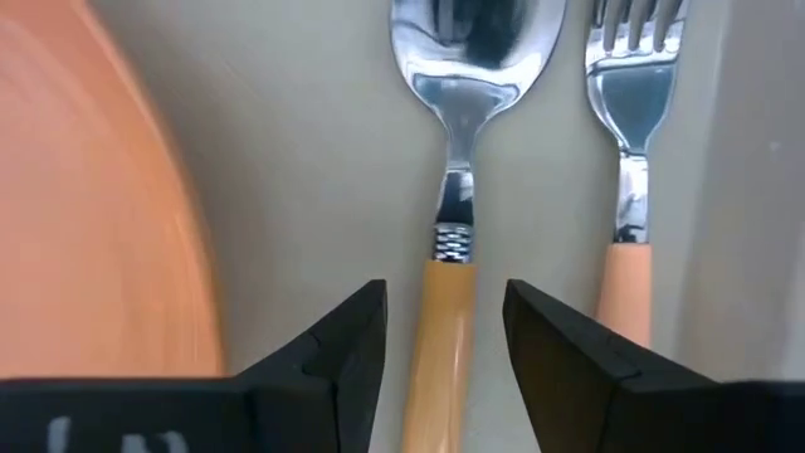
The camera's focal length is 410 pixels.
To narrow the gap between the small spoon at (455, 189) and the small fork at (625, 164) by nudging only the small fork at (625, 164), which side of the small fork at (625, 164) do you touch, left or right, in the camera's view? right
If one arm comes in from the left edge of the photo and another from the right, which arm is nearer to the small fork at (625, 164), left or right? right
